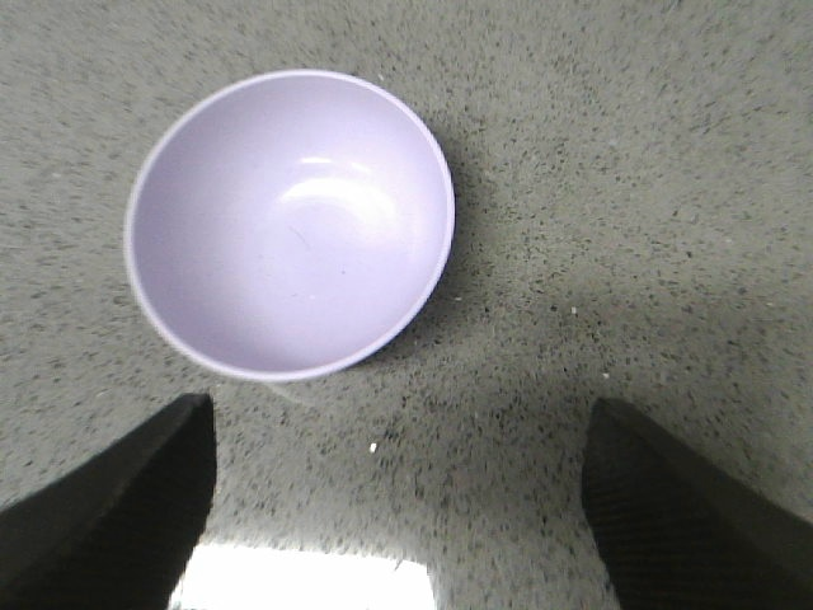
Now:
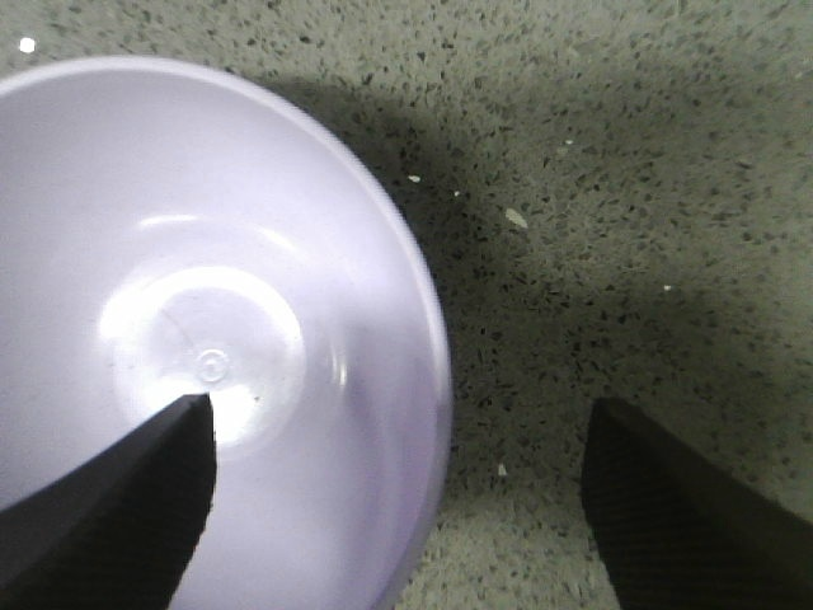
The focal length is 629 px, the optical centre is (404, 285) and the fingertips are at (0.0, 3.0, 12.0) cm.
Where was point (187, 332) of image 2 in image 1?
[306, 232]
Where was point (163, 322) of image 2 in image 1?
[292, 226]
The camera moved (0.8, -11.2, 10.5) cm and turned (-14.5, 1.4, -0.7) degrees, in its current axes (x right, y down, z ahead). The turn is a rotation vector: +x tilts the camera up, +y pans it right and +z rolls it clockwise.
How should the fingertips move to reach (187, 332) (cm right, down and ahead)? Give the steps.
In image 1: (306, 232)
Lens distortion: small
Corrected for the turn = (306, 232) rotated by (14.5, -1.4, 0.7) degrees = (286, 63)
Shift in y = 63 - 332 = -269 px
Pixels from centre = 63 - 285 = -222 px
Depth = (focal length × move down - pixels from centre × move ahead) / shift = (629 × (-11.2) - (-222) × 10.5) / (-269) = (-7044.8 - (-2331)) / (-269) = -4713.8 / (-269) = 17.5 cm
Right of the camera = (x - centre x) × depth / focal length = (187 - 404) × 17.5 / 629 = -6.0 cm
Down from the camera = (y - centre y) × depth / focal length = (332 - 285) × 17.5 / 629 = 1.3 cm
Offset = (right, down, depth) - fingertips = (-6.0, 1.3, 17.5) - (0.0, 3.0, 12.0) = (-6.0, -1.7, 5.5) cm
Between the fingers? no
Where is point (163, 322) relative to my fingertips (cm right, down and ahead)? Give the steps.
In image 1: (292, 226)
Lens distortion: small
Corrected for the turn = (292, 226) rotated by (14.5, -1.4, 0.7) degrees = (271, 55)
Shift in y = 55 - 322 = -267 px
Pixels from centre = 55 - 285 = -230 px
Depth = (focal length × move down - pixels from centre × move ahead) / shift = (629 × (-11.2) - (-230) × 10.5) / (-267) = (-7044.8 - (-2415)) / (-267) = -4629.8 / (-267) = 17.3 cm
Right of the camera = (x - centre x) × depth / focal length = (163 - 404) × 17.3 / 629 = -6.6 cm
Down from the camera = (y - centre y) × depth / focal length = (322 - 285) × 17.3 / 629 = 1.0 cm
Offset = (right, down, depth) - fingertips = (-6.6, 1.0, 17.3) - (0.0, 3.0, 12.0) = (-6.6, -2.0, 5.3) cm
Between the fingers? no
